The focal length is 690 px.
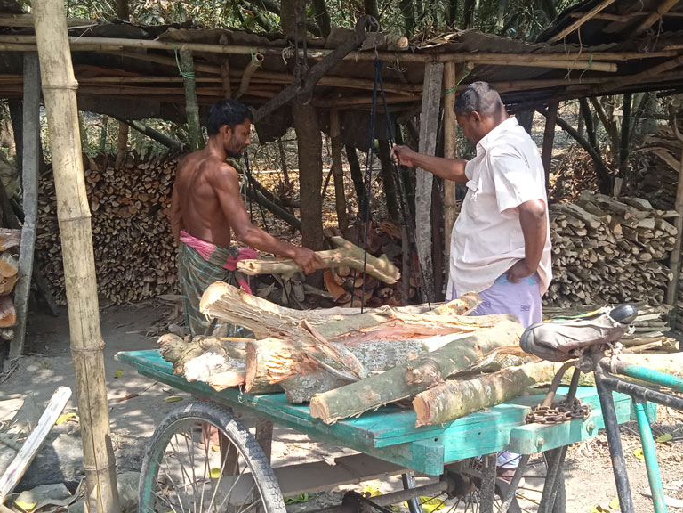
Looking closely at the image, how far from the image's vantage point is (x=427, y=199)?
17.0ft

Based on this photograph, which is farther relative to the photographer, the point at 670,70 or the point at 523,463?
the point at 670,70

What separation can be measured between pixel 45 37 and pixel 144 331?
5.06 m

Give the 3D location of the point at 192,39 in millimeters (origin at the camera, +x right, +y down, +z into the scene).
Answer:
(-1059, -1545, 4992)

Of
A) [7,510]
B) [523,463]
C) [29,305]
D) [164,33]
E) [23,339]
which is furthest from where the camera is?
[29,305]

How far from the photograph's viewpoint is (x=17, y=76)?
6150mm

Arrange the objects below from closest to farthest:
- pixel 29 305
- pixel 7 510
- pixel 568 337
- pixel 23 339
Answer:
pixel 568 337
pixel 7 510
pixel 23 339
pixel 29 305

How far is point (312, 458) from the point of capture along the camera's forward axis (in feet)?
14.2

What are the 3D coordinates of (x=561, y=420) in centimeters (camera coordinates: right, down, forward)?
(61, 45, 188)

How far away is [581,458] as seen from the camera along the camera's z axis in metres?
4.25

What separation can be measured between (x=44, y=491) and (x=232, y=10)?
7691 mm

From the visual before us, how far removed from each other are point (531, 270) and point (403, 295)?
3572 millimetres

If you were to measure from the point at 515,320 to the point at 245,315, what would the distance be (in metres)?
1.08

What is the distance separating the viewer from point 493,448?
1.93m

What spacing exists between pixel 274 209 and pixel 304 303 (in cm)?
212

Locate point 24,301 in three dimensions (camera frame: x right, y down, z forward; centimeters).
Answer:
(-263, 37, 589)

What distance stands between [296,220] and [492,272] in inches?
226

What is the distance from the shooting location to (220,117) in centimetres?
418

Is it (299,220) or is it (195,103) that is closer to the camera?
(195,103)

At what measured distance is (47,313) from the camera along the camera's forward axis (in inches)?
301

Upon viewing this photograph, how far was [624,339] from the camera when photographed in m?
4.83

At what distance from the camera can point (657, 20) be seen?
5345mm

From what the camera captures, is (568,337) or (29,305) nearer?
(568,337)
